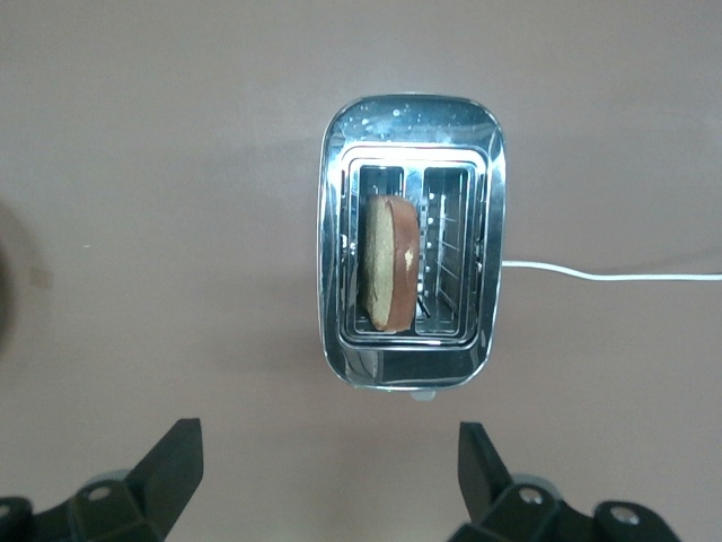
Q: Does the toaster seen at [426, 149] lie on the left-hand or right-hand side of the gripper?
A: right
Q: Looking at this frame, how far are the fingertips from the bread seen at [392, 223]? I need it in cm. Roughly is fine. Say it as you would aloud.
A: eighteen centimetres
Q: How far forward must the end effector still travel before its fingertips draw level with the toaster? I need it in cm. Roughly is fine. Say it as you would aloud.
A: twenty centimetres
